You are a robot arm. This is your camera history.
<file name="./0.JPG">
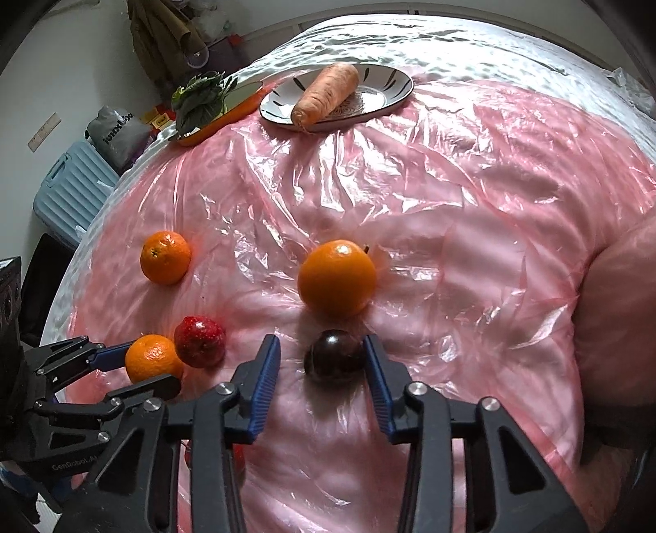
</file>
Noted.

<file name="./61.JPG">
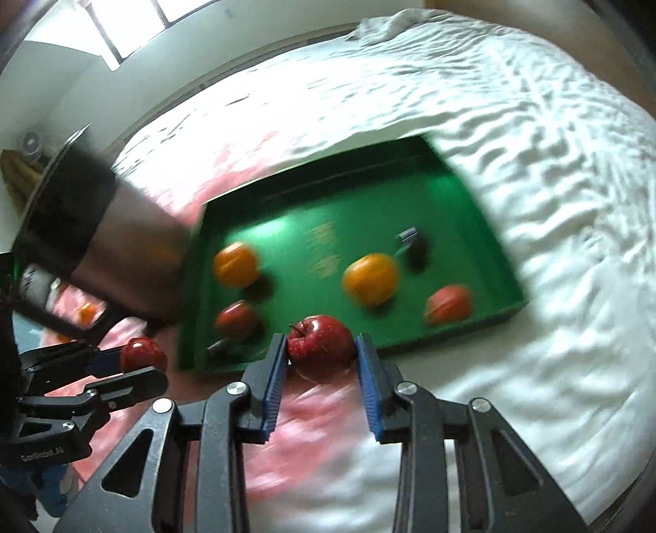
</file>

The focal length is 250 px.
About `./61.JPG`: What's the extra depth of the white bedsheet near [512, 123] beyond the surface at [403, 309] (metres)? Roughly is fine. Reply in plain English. Something like 0.04 meters.
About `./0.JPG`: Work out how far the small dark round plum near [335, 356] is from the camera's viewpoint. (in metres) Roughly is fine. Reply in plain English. 0.11 meters, roughly.
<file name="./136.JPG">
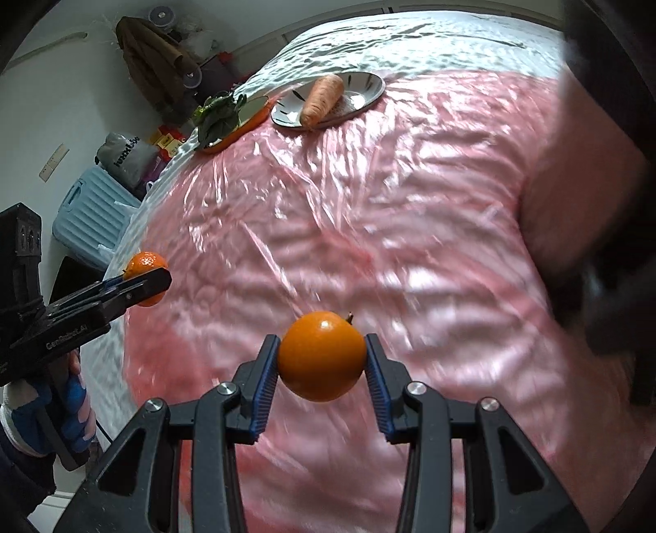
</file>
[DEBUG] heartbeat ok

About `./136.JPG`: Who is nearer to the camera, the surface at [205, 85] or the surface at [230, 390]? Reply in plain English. The surface at [230, 390], it seems.
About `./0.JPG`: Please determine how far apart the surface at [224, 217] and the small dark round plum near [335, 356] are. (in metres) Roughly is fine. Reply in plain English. 0.14 meters
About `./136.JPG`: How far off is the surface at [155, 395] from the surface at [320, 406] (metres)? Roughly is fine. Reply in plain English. That's roughly 0.19 meters.
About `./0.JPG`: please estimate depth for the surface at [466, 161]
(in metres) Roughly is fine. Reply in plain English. About 0.15 meters from the camera.
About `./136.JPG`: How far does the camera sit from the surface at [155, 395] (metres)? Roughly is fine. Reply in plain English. Looks like 0.20 meters.
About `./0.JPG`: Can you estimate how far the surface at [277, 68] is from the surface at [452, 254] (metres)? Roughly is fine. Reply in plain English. approx 0.48 meters
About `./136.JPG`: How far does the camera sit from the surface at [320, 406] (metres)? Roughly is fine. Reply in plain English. Close to 0.15 meters.
